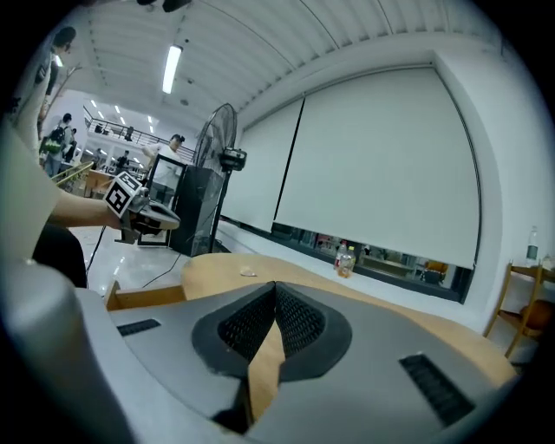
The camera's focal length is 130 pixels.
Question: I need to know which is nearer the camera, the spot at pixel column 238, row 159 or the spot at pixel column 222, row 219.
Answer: the spot at pixel column 238, row 159

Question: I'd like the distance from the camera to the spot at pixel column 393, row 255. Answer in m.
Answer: 0.77 metres

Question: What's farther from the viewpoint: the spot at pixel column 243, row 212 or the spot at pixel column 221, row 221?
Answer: the spot at pixel column 221, row 221

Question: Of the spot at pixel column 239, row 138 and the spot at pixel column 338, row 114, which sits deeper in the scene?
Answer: the spot at pixel column 239, row 138

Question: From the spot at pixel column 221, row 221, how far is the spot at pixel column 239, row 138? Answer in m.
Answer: 1.91 metres

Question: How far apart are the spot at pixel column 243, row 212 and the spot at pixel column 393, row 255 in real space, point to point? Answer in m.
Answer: 1.84 metres

